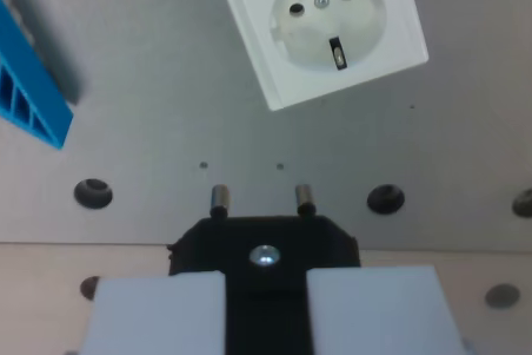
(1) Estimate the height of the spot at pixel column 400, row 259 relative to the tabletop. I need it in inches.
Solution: ~0.0 in
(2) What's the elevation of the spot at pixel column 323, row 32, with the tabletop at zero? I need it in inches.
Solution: ~1.3 in
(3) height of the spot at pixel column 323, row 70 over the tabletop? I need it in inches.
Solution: ~1.9 in
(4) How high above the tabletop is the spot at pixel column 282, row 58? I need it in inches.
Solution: ~2.0 in
